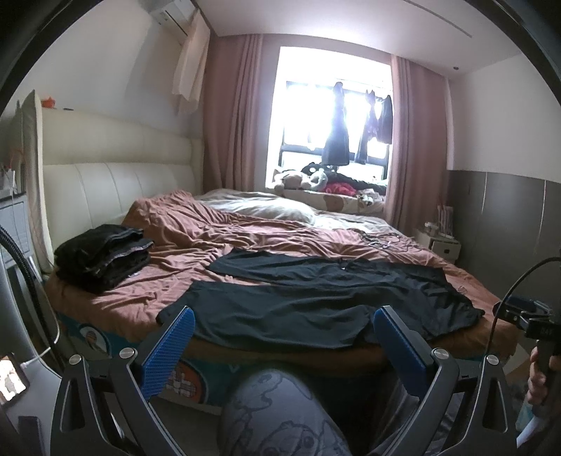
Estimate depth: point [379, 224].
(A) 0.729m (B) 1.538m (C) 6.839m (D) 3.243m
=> B
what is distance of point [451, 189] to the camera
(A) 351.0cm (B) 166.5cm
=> B
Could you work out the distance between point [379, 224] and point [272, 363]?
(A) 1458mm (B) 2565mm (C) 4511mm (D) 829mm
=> A
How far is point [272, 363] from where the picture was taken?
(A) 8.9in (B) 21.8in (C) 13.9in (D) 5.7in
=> C
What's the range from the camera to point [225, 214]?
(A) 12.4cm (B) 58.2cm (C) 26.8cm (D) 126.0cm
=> D
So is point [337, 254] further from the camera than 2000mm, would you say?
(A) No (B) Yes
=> A
